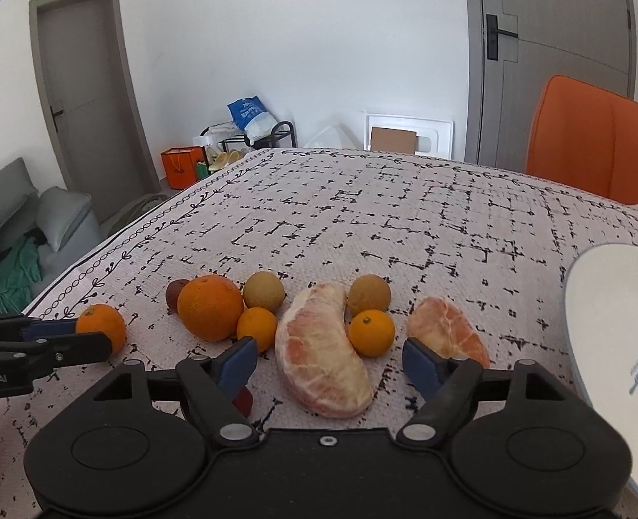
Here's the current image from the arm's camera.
Of pixel x=174, y=22 and pixel x=540, y=233, is the latter farther from the camera? Yes or no? No.
What's the 3D distance pixel x=464, y=110 to pixel x=539, y=50? [inches] Tell me briefly. Somewhere around 20.7in.
what is distance of pixel x=539, y=50 to the camera
[inches] Answer in a sentence. It's about 35.4in away.
What is the depth value of pixel x=464, y=110? [inches] Answer in a sentence. I'd estimate 50.5in.
Pixel x=528, y=98 is how far from the camera? [inches] Tell me briefly. 42.0in.
Does pixel x=156, y=280 or pixel x=511, y=61 sit farther from the camera? Answer in a sentence. That would be pixel x=511, y=61.
